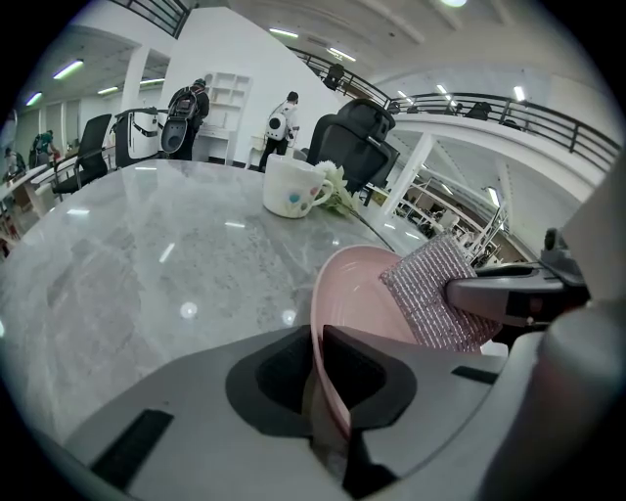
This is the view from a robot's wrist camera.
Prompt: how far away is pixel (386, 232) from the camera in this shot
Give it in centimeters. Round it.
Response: Around 41 centimeters

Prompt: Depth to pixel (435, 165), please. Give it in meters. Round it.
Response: Around 3.25 meters

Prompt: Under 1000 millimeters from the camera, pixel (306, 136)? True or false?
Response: False

